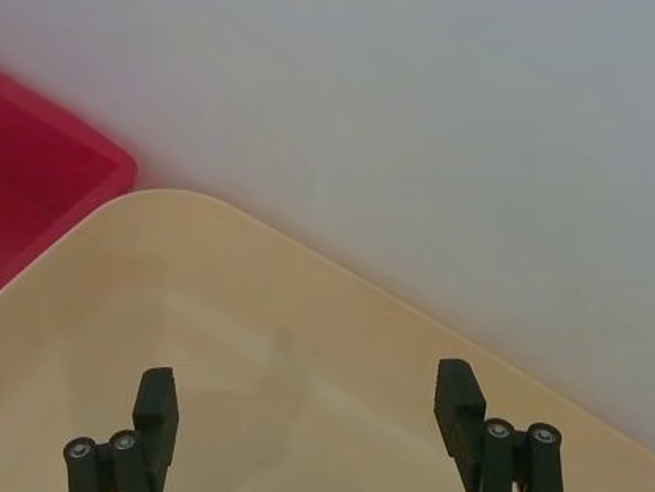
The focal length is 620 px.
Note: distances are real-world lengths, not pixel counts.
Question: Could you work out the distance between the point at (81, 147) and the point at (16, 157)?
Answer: 49 millimeters.

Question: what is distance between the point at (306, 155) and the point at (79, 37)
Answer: 133 millimeters.

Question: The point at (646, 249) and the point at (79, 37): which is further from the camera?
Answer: The point at (79, 37).

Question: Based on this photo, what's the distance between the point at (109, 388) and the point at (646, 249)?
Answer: 248 millimeters.

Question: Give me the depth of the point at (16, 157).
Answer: 324 millimeters.

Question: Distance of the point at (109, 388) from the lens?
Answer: 298 millimeters.

